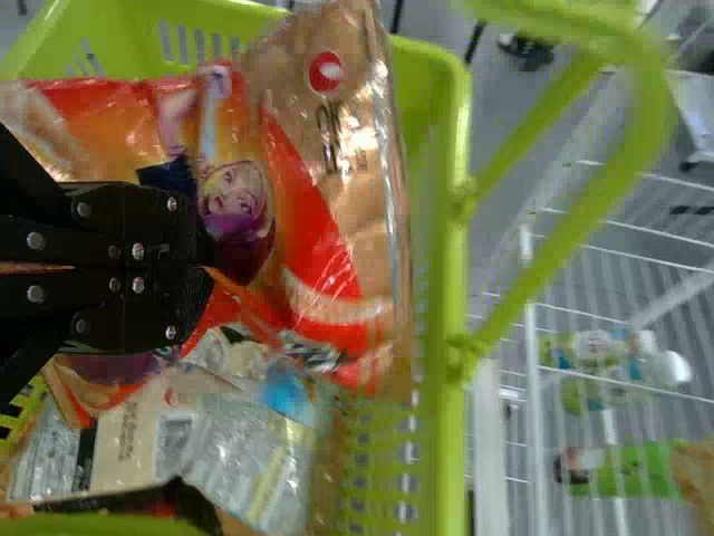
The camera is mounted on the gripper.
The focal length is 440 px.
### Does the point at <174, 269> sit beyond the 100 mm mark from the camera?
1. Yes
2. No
1. Yes

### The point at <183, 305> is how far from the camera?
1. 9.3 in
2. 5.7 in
2. 5.7 in

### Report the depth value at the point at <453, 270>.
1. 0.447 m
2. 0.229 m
2. 0.229 m

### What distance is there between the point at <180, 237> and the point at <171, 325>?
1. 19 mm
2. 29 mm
2. 29 mm

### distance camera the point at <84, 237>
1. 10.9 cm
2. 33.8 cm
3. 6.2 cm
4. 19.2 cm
1. 10.9 cm

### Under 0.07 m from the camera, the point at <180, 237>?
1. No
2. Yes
1. No

